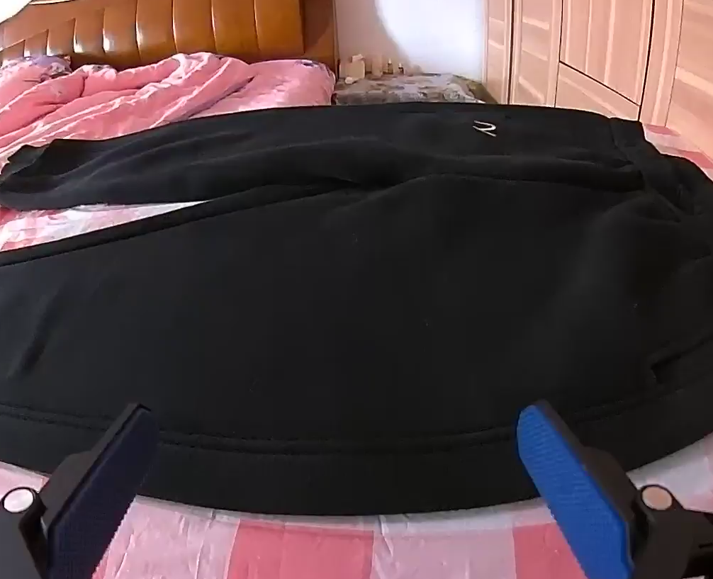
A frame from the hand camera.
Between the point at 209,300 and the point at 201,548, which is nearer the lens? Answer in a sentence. The point at 201,548 is nearer the lens.
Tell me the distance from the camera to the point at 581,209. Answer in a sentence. The camera is 0.312 m from the point at 581,209.
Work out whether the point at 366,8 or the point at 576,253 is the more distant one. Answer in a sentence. The point at 366,8 is more distant.
